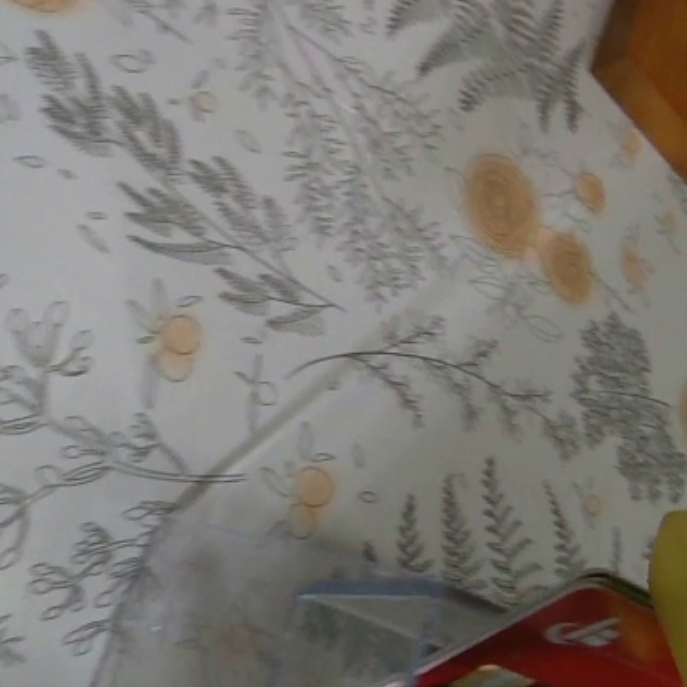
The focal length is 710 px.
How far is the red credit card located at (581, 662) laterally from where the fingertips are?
Right 0.041m
